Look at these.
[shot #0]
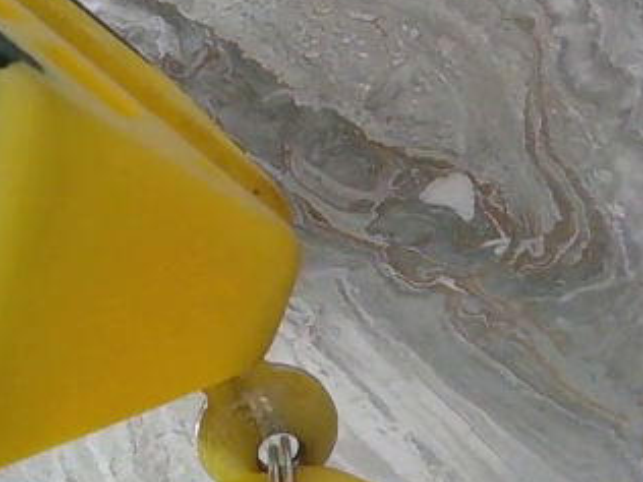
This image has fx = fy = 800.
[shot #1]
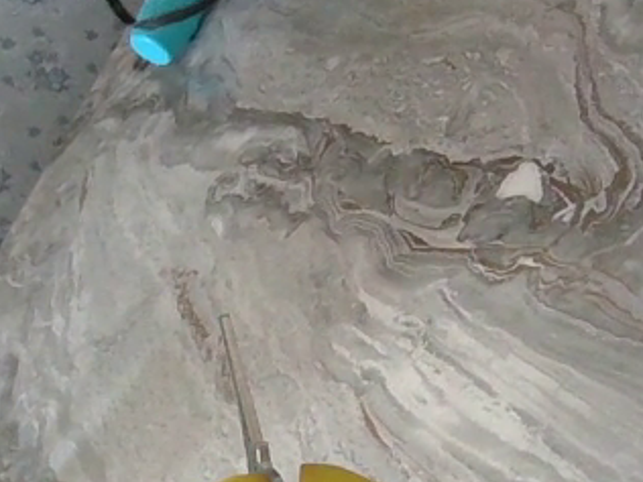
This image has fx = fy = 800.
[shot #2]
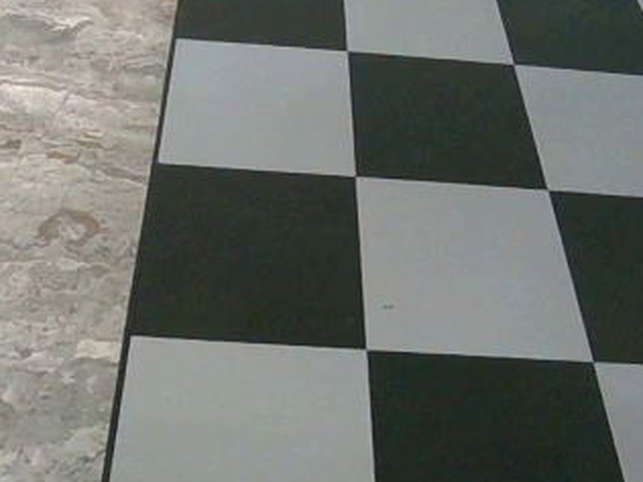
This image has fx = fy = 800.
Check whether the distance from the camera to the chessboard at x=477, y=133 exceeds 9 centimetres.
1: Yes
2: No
1
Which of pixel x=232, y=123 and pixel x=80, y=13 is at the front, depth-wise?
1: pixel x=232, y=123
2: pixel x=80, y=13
1
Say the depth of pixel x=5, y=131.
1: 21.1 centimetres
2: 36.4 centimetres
1
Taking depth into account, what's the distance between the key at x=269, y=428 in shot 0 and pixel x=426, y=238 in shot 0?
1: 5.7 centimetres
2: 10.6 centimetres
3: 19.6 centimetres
3
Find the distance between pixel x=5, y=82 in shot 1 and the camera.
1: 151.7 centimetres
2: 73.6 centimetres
2
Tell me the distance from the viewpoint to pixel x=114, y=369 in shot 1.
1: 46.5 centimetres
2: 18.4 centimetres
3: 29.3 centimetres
1
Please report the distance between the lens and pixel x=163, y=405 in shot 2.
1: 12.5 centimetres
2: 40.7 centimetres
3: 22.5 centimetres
1
